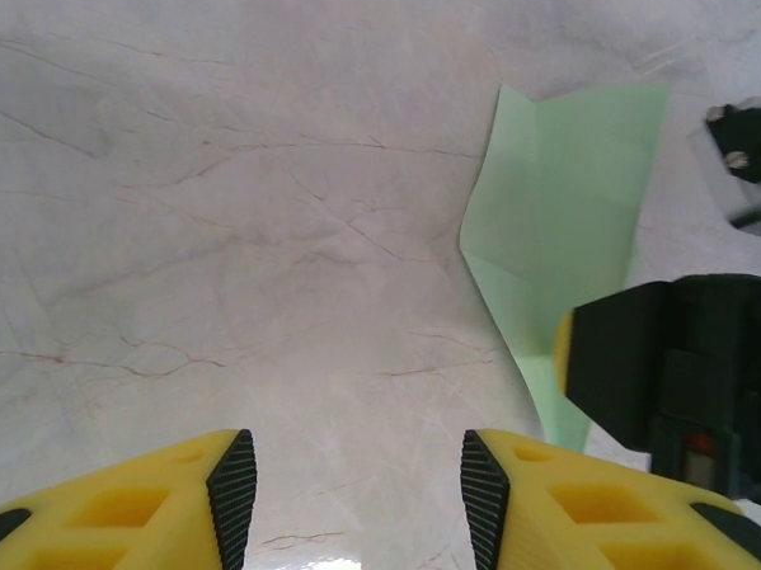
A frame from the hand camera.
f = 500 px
Is the thin pale mint-green paper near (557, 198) less than 44 cm from the gripper's fingertips? Yes or no?
Answer:
yes
